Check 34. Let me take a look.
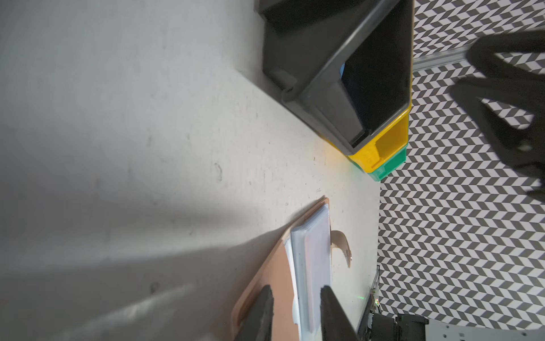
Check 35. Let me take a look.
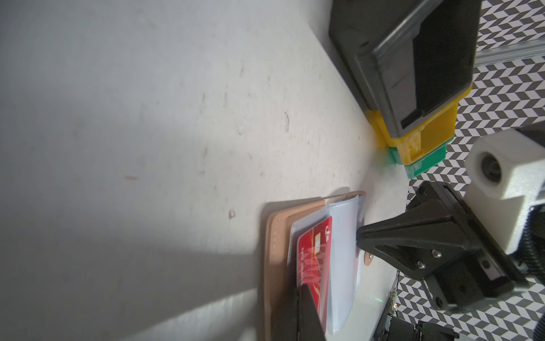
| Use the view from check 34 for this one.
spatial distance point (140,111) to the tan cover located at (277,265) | 11 cm |
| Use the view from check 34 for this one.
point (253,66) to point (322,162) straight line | 13 cm |
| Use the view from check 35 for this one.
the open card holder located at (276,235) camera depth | 9 cm |
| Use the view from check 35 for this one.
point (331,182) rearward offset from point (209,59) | 8 cm |
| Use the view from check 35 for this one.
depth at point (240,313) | 8 cm |
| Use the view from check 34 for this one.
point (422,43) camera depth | 67 cm |
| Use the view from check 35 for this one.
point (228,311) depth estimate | 8 cm |
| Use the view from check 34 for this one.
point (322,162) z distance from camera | 22 cm |
